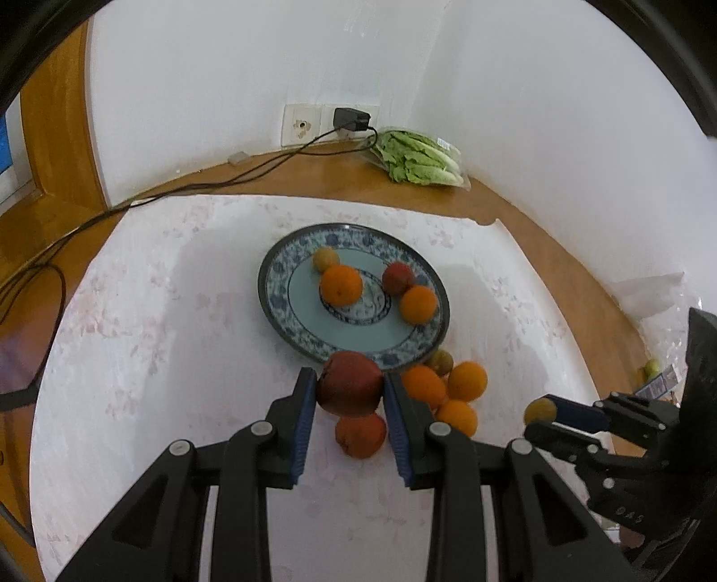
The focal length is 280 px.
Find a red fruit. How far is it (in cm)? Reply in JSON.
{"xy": [397, 280], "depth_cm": 24.3}
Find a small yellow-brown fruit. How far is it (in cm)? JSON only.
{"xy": [325, 257], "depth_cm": 25.0}
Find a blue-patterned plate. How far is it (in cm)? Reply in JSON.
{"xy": [372, 326], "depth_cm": 23.7}
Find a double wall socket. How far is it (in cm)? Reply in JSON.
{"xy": [304, 120], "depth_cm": 44.0}
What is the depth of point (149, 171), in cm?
30.1
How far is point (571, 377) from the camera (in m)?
0.253
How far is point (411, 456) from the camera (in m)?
0.071
